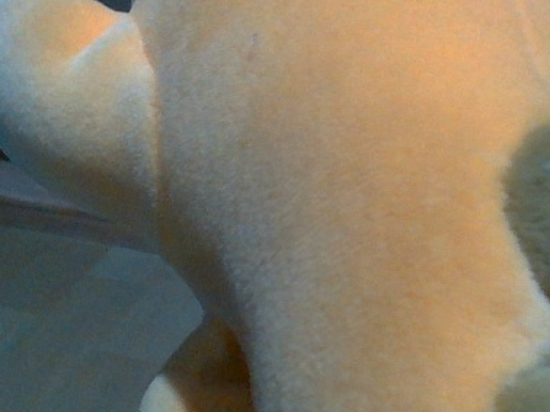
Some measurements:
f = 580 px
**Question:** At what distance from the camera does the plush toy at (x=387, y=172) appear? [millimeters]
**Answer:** 64 millimeters

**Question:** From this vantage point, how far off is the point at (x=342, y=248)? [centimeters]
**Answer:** 6.3 centimeters

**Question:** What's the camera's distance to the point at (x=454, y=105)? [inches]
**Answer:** 2.6 inches

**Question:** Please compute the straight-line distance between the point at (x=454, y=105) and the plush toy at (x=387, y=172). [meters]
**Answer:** 0.012 meters

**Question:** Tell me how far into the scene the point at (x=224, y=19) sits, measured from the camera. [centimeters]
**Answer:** 8.7 centimeters

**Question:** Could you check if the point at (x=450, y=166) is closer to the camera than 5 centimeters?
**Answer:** No

